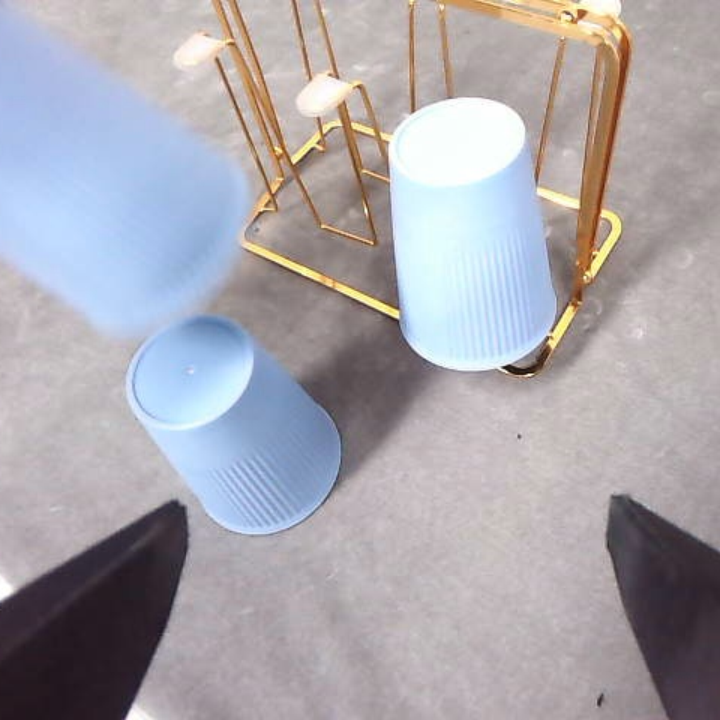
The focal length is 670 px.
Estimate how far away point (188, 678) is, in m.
0.328
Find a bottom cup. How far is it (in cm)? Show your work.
Pixel: (234, 425)
Endpoints: (175, 467), (294, 379)
Span in pixels = √((294 − 175)² + (467 − 379)²) = 148 px
True span ≈ 6.6 cm
Depth = focal length × true span ÷ span in pixels = 670 × 6.6 ÷ 148 = 29.9 cm
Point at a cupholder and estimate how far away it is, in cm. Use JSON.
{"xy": [326, 282], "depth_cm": 43.3}
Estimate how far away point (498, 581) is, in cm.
32.8
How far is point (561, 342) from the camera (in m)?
0.386
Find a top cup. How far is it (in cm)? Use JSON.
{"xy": [473, 231], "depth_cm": 27.8}
